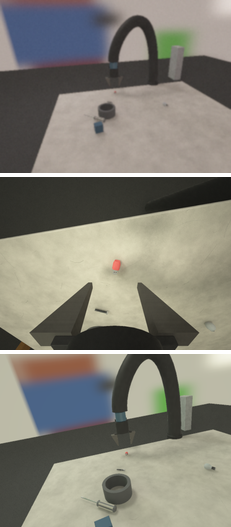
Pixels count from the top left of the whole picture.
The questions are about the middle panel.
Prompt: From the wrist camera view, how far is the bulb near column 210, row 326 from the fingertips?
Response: The bulb near column 210, row 326 is 35.8 cm away.

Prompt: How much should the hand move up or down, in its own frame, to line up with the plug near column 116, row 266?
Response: Offset is 0.4 cm up.

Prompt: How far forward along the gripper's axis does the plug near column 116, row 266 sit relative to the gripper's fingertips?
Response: Looks like 4.7 cm.

